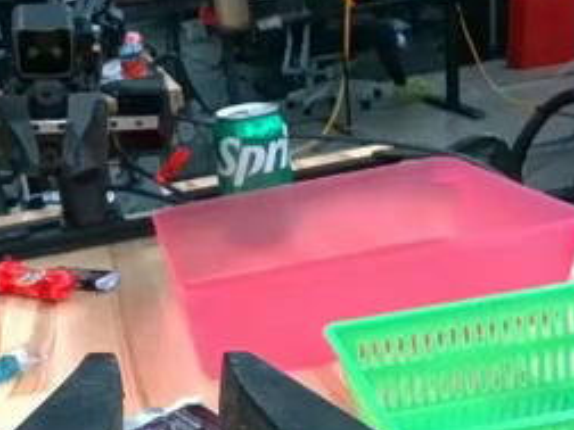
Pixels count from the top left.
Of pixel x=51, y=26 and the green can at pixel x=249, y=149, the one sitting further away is the green can at pixel x=249, y=149.
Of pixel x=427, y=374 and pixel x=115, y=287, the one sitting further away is pixel x=115, y=287.
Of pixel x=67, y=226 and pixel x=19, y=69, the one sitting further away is pixel x=67, y=226.
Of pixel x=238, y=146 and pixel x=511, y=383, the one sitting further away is pixel x=238, y=146.
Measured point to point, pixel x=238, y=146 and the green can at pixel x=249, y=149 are 1 centimetre apart.
